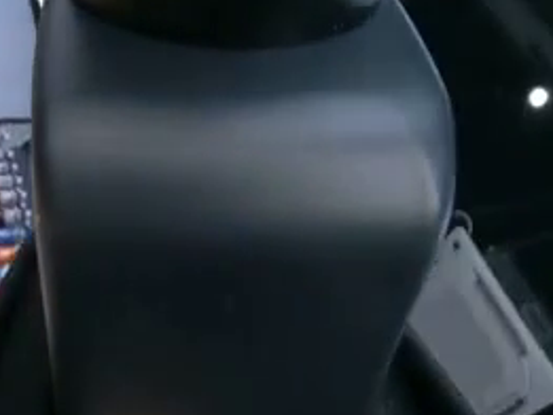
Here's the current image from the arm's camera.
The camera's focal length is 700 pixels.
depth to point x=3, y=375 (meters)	0.085
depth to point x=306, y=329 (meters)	0.066
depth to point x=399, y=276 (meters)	0.064
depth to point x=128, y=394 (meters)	0.070
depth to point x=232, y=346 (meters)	0.066
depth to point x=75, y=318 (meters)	0.062
